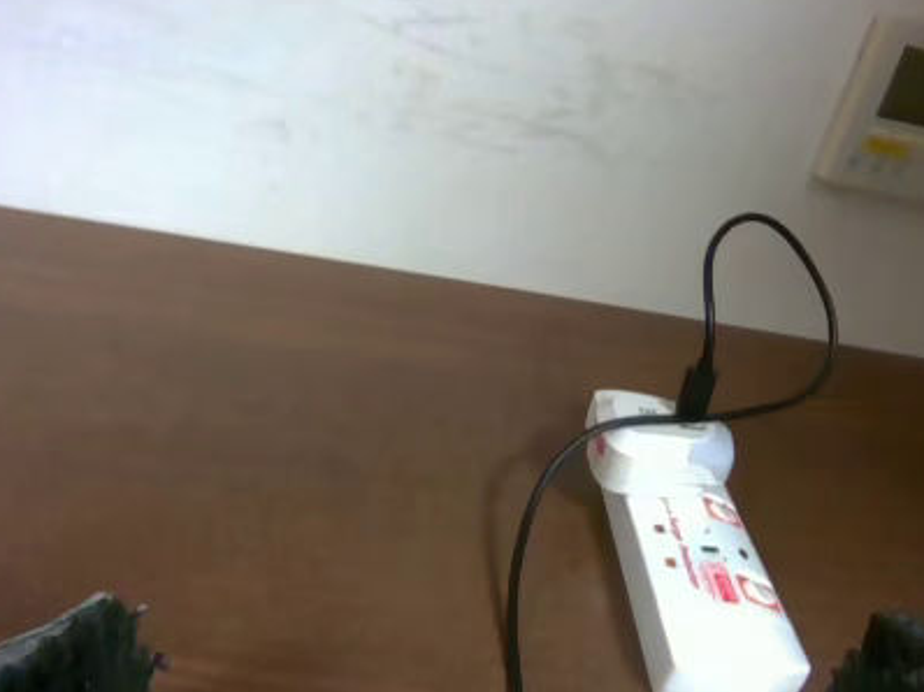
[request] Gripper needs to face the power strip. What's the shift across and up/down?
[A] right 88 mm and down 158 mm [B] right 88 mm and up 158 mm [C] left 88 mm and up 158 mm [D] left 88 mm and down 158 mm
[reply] [A]
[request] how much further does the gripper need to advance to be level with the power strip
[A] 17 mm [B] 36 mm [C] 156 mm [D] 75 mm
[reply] [C]
